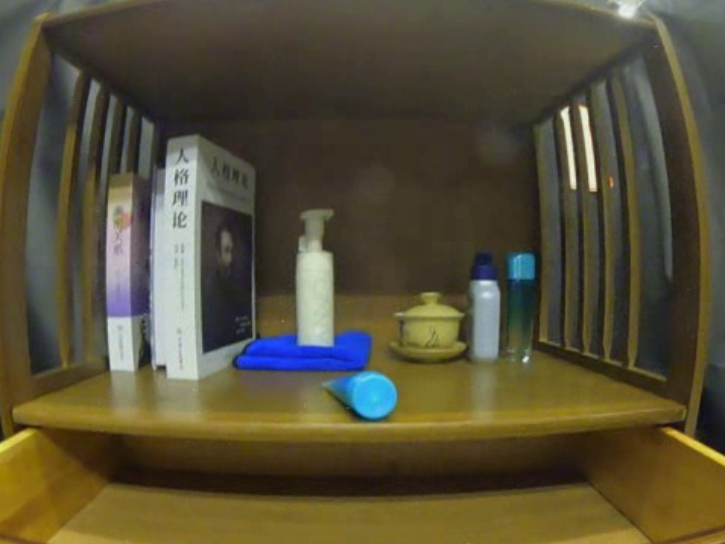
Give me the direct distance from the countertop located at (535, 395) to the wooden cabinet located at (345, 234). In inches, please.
It's about 14.9 in.
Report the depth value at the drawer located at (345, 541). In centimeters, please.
Roughly 32.9 cm from the viewpoint.
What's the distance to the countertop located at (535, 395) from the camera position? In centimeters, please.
About 38.6 cm.
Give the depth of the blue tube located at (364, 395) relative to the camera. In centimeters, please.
It's roughly 32.3 cm from the lens.
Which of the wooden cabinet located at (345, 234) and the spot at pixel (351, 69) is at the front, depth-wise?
The closer one is the spot at pixel (351, 69).
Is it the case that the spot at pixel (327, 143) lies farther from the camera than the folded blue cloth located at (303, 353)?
Yes
